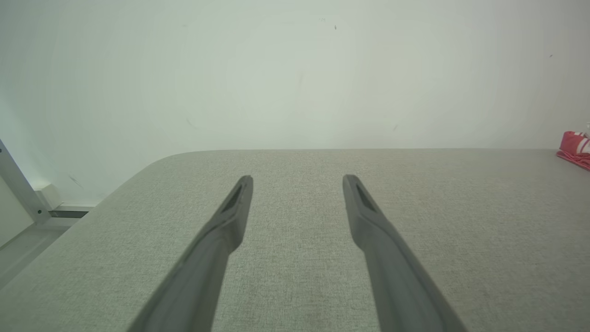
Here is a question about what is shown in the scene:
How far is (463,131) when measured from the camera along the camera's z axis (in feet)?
2.136

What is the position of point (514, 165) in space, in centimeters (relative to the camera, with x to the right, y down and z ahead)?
(42.1, -2.0, 41.2)

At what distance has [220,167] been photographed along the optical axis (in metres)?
0.417

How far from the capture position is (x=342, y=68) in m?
0.577

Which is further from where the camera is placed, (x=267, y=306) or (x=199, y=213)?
(x=199, y=213)

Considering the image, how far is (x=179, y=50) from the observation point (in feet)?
1.826

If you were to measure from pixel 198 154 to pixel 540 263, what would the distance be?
559 millimetres

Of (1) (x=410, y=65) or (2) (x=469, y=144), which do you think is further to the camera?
(2) (x=469, y=144)

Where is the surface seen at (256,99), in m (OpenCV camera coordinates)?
(-0.108, -0.208, 0.612)

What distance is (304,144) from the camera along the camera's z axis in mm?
672

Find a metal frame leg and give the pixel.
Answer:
(18, 184)

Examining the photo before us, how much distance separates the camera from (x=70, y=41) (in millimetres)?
542

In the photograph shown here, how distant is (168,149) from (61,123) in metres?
0.332

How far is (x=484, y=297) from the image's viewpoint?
0.640 feet

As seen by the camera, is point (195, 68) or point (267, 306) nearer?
point (267, 306)

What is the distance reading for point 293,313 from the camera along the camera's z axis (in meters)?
0.193

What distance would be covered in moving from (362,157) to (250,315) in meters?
0.341

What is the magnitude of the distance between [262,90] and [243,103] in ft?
0.215
